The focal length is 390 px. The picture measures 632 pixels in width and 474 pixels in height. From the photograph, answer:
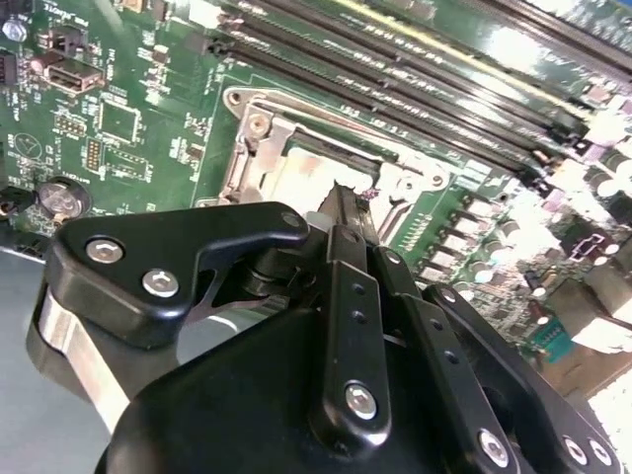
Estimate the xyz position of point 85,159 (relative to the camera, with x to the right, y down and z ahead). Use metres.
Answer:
(-0.107, -0.035, 0.180)

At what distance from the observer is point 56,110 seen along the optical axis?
168 millimetres

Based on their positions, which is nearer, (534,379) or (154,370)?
(154,370)

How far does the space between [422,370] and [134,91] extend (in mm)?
154

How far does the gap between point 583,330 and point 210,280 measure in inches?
6.94

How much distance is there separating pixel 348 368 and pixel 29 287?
0.645ft

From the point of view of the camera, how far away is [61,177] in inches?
7.32

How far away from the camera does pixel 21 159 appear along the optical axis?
0.183m

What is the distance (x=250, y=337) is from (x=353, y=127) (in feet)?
0.367

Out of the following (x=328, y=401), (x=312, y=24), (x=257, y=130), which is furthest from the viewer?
(x=257, y=130)

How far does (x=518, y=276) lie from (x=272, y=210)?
149mm

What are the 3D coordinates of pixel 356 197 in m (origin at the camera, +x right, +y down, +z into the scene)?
(0.017, -0.015, 0.155)

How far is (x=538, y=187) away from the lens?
15.7cm

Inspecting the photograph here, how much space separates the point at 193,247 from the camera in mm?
85

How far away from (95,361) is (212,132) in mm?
121

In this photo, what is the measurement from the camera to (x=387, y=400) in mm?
65

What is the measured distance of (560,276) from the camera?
0.200 metres

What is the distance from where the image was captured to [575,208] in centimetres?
17.8

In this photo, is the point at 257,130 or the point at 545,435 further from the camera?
the point at 257,130

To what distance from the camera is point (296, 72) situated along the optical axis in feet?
0.490

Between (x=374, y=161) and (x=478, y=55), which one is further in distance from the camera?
(x=374, y=161)

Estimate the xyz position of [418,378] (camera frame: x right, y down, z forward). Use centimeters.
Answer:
(2.1, 3.0, 8.0)

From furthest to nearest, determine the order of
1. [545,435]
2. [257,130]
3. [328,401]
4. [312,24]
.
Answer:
[257,130], [312,24], [545,435], [328,401]
